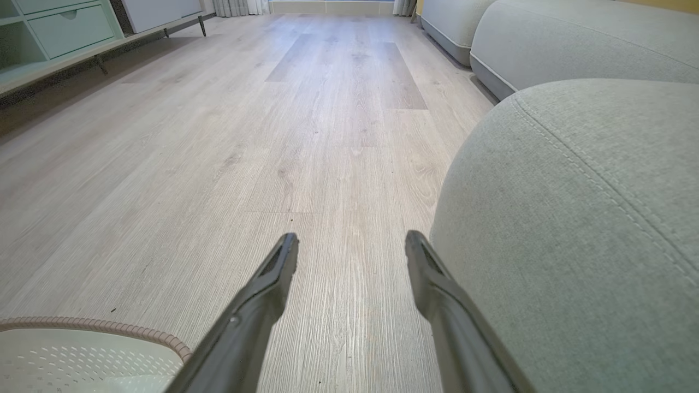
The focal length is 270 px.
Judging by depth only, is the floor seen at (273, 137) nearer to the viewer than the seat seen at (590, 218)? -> no
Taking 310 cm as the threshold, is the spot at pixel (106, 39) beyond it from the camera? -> no
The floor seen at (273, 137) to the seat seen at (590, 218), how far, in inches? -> 34.8 in
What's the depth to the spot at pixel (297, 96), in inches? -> 47.3 in
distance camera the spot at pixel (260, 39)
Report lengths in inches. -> 84.4 in
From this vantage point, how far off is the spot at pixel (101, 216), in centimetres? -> 63.2 cm
